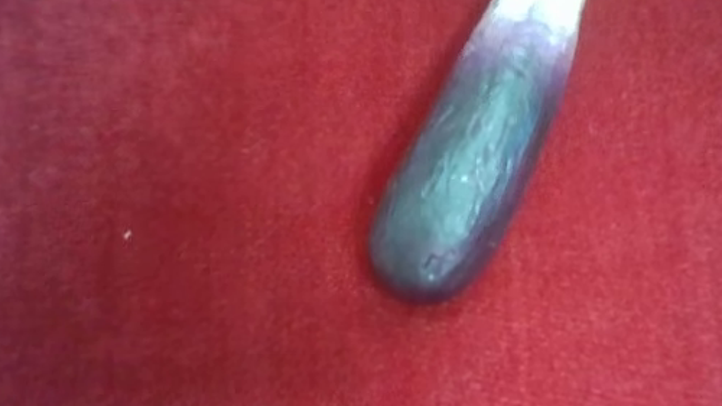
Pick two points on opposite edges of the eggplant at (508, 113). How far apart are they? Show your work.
True size ≈ 3.9 cm
Edges: (445, 82), (546, 132)
Size in pixels = √((546 - 445)² + (132 - 82)²) = 113 px
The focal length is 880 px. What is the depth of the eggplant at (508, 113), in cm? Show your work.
Distance from the camera = focal length · true size / size in pixels = 880 · 3.9 / 113 = 30.4 cm
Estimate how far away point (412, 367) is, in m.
0.32
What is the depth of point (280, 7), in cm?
35.0
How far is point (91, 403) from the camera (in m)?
0.34
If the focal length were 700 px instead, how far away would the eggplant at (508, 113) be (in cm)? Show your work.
Distance from the camera = focal length · true size / size in pixels = 700 · 3.9 / 113 = 24.2 cm
